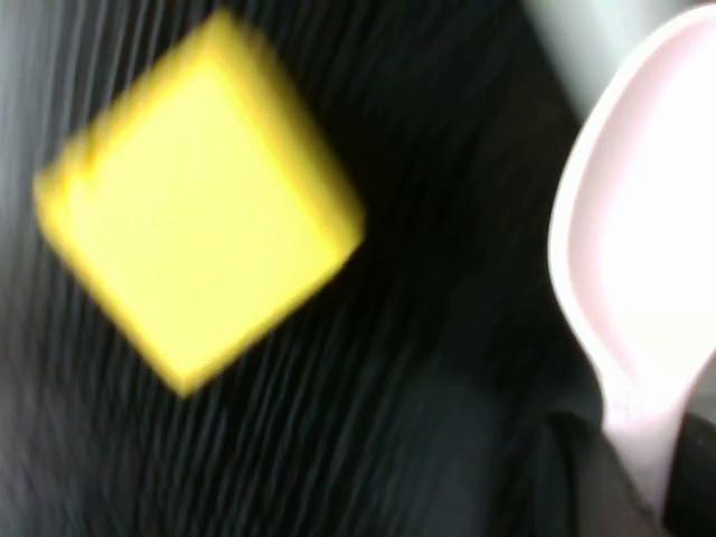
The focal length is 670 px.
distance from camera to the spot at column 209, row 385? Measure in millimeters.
173 millimeters
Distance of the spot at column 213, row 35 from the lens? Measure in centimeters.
14.8 centimeters
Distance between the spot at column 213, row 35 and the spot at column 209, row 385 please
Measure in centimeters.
8.5 centimeters
